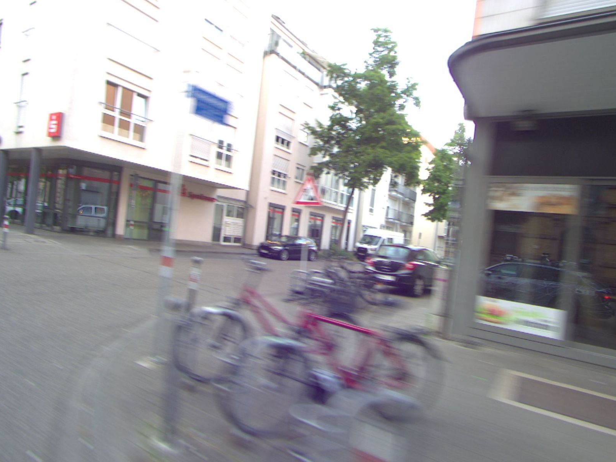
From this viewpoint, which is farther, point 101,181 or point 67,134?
point 101,181

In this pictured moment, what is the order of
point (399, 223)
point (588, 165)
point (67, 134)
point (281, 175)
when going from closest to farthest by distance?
1. point (588, 165)
2. point (67, 134)
3. point (281, 175)
4. point (399, 223)

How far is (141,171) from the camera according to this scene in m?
17.8

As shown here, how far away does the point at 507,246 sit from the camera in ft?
19.1

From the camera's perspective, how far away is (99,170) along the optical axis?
1708cm

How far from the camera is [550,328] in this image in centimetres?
527

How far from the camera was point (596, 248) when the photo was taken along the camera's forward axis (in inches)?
358

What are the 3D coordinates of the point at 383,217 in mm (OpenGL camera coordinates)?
(7985, 1340, -40149)

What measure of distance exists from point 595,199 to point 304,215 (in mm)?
21064

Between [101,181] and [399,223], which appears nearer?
[101,181]

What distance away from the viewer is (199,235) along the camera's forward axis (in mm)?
21398

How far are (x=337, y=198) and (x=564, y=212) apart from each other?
85.8 feet

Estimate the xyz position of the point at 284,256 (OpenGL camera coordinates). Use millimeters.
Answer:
(-1314, -1338, -20894)

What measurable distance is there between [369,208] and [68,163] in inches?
1034

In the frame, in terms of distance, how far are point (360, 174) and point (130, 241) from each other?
13.5 metres

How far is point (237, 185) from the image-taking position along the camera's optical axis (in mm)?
20152

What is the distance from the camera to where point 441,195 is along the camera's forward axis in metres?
42.0

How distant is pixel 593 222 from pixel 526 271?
5119mm

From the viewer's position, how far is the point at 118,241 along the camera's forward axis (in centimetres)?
1730

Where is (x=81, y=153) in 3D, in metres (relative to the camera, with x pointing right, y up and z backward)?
(-8.48, 2.78, -14.45)

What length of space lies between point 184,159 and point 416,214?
1723 inches

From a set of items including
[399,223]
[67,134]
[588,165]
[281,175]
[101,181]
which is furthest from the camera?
[399,223]

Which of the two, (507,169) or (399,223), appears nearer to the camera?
(507,169)
